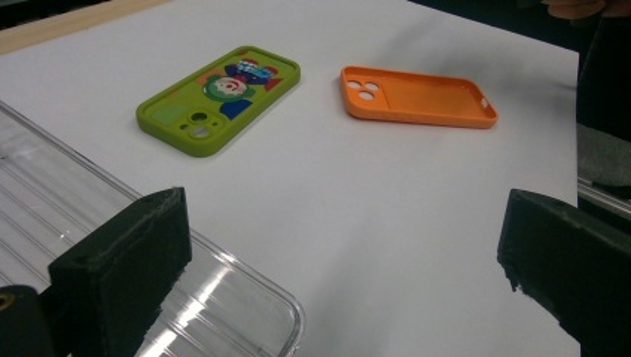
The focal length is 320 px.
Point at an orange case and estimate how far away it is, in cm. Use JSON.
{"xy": [390, 95], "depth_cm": 33.0}
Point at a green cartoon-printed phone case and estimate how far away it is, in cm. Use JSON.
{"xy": [198, 113], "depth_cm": 26.0}
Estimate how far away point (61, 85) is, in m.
0.279
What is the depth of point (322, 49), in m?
0.382
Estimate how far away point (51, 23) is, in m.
0.390
